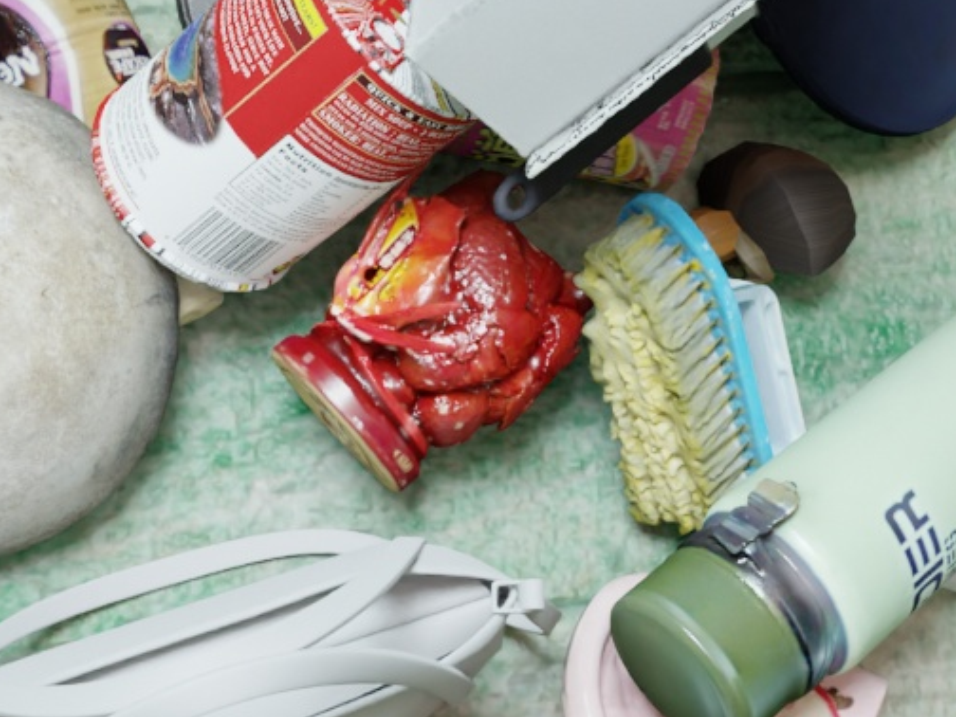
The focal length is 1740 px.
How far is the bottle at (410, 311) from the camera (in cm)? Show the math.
Edges: (281, 372), (499, 174)
Physical size parallel to the image plane ≈ 10.8 cm
Size in the image = √((499 − 281)² + (372 − 174)²) = 294 px
Depth = focal length × physical size ÷ size in the image = 1740 × 10.8 ÷ 294 = 63.9 cm
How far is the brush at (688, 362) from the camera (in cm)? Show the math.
Edges: (637, 195), (718, 498)
Physical size parallel to the image plane ≈ 11.8 cm
Size in the image = √((718 − 637)² + (498 − 195)²) = 314 px
Depth = focal length × physical size ÷ size in the image = 1740 × 11.8 ÷ 314 = 65.4 cm
